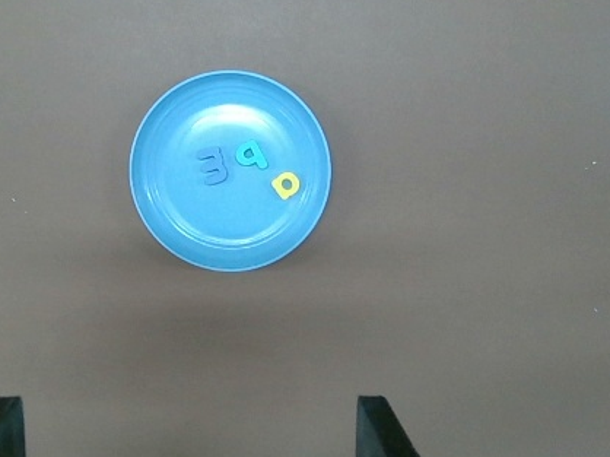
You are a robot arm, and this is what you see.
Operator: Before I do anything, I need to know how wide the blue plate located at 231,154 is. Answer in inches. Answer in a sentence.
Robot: That'd be about 7.7 inches.
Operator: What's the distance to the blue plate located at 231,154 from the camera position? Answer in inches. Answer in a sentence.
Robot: The camera is 22.2 inches from the blue plate located at 231,154.
